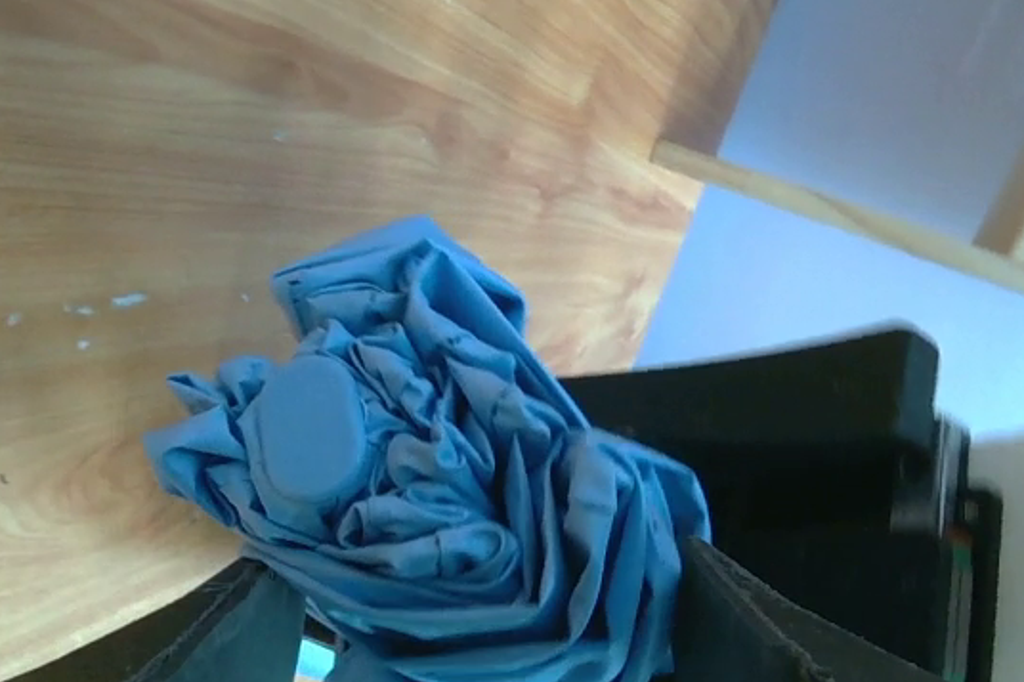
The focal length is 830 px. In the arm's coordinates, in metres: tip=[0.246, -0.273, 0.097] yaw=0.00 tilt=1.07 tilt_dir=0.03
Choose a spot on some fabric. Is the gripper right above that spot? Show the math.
Fabric: pixel (470, 528)
Going straight down, the gripper lands at: (110, 370)
Gap right in the picture ≈ -0.015 m (as if seen from straight overhead; perspective puts the point's pixel right of the landing spot)
Gap up in the picture ≈ 0.029 m (as if seen from straight overhead; perspective puts the point's pixel below the landing spot)
Picture right, in the arm's axes = (cos(yaw), sin(yaw)) = (cos(0.00), sin(0.00)) = (1.000, 0.000)
Picture up, in the arm's axes = (-sin(yaw), cos(yaw)) = (0.000, 1.000)
Move = gap right * picture right + gap up * picture up = -0.015 * (1.000, 0.000) + 0.029 * (0.000, 1.000) = (-0.015, 0.029) m
Target = tip + move = (0.246, -0.273) + (-0.015, 0.029) = (0.231, -0.244) m
Length of the move = sqrt((-0.015)^2 + 0.029^2) = 0.033 m
Lined up (within 0.02 m)? 0.033 >= 0.02, so no
